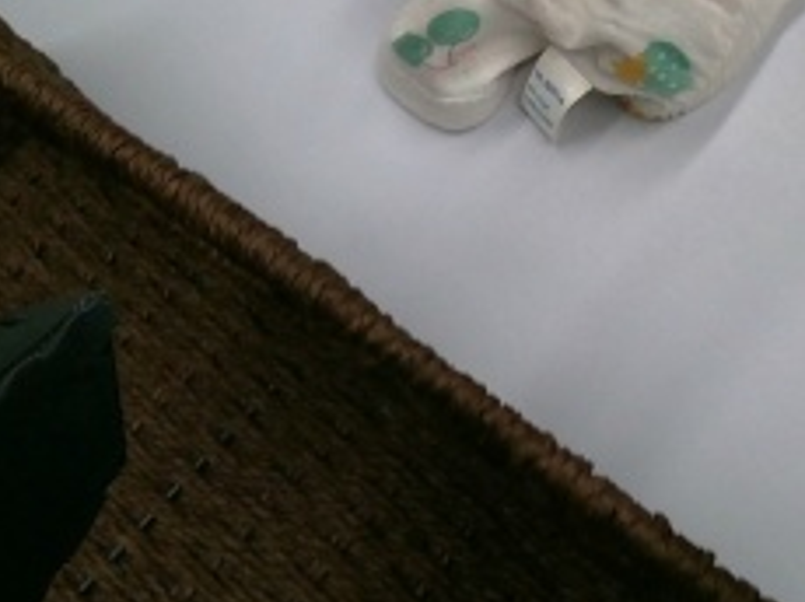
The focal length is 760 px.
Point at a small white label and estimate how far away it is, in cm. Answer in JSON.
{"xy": [554, 85], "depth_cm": 25.3}
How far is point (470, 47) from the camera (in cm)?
24.8
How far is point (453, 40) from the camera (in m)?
0.24
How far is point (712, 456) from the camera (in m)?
0.22
